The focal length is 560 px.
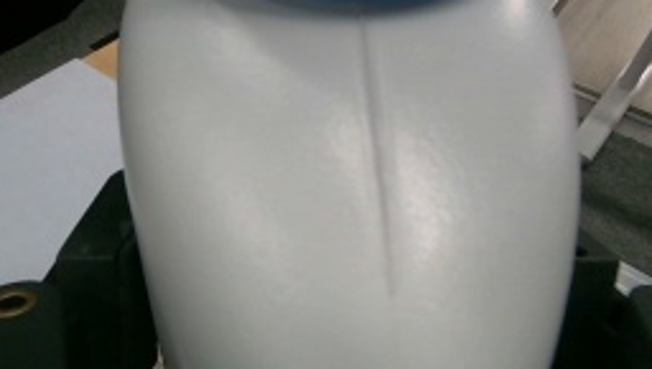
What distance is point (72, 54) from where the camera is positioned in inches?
63.05

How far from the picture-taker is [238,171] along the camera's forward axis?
0.206ft

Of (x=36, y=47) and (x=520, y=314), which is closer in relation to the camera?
(x=520, y=314)

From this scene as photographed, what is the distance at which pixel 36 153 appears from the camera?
0.43m

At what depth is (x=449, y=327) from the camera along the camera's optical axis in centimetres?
6.2

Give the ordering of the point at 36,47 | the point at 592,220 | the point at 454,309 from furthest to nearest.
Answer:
the point at 36,47 → the point at 592,220 → the point at 454,309

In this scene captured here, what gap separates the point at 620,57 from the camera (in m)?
1.71

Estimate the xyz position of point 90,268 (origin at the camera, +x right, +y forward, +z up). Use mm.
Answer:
(-31, 70, -11)

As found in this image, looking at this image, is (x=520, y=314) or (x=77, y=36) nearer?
(x=520, y=314)

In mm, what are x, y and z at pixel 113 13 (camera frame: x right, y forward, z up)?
(-697, 1731, 561)

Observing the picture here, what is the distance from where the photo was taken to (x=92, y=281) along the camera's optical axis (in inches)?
2.78

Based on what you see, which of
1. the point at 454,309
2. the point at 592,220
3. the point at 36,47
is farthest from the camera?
the point at 36,47

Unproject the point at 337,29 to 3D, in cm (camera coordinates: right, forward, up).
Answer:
(0.1, 6.9, 1.9)

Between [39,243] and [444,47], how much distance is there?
14.85 inches

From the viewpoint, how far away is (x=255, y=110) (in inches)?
2.56

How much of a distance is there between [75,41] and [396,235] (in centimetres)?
181.7

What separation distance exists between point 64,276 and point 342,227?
3.8 centimetres

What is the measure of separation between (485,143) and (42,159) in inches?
17.14

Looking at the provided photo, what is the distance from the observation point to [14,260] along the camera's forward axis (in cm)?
36.1

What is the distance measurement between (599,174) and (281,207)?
57.60 inches

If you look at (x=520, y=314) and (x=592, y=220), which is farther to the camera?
(x=592, y=220)

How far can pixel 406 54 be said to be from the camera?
69mm

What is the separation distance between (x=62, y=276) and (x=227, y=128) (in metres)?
0.03
